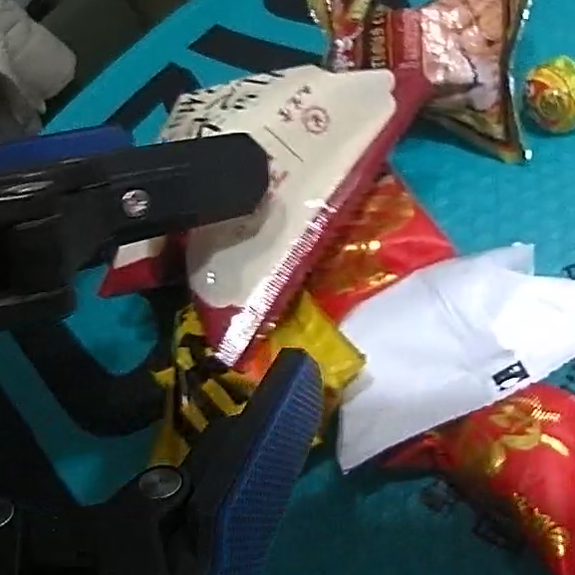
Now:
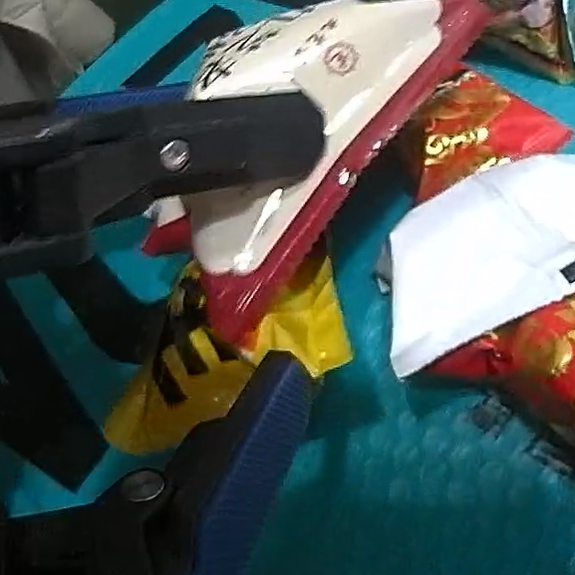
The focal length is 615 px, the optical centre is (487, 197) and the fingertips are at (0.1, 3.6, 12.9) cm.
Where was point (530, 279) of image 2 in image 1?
[466, 383]
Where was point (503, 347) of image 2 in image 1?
[444, 445]
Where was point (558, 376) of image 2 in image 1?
[493, 476]
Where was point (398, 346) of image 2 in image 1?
[349, 433]
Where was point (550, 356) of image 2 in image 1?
[485, 458]
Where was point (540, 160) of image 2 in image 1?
[478, 263]
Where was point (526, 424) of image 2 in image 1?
[471, 507]
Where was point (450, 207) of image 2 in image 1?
[396, 304]
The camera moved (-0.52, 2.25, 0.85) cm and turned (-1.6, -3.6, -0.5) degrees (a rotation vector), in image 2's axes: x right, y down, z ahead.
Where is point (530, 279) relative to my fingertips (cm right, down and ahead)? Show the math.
In image 1: (466, 383)
Lens distortion: small
With the camera's turn undone = (466, 383) rotated by (1.6, 3.6, 0.5) degrees = (503, 364)
Parallax in y = 364 - 279 = 85 px
Pixels from centre = 364 - 197 = 167 px
Depth = (focal length * move down - pixels from centre * move ahead) / parallax = (615 * 2.25 - 167 * 0.85) / 85 = (1383.75 - 141.95) / 85 = 1241.8 / 85 = 14.6 cm
Right of the camera = (x - centre x) * depth / focal length = (530 - 487) * 14.6 / 615 = 1.0 cm
Down from the camera = (y - centre y) * depth / focal length = (279 - 197) * 14.6 / 615 = 1.9 cm
From the fingertips = (right, down, depth) - fingertips = (1.0, 1.9, 14.6) - (0.1, 3.6, 12.9) = (0.9, -1.7, 1.7) cm
Between the fingers? no
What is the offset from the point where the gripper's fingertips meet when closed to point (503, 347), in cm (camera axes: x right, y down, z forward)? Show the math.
In image 1: (444, 445)
Lens distortion: too large to triangulate
Depth by eye ≈ 13.1 cm
Right of the camera = (x - centre x) * depth / focal length = (503 - 487) * 13.1 / 615 = 0.3 cm
Down from the camera = (y - centre y) * depth / focal length = (347 - 197) * 13.1 / 615 = 3.2 cm
From the fingertips = (right, down, depth) - fingertips = (0.3, 3.2, 13.1) - (0.1, 3.6, 12.9) = (0.2, -0.4, 0.2) cm
Between the fingers? yes
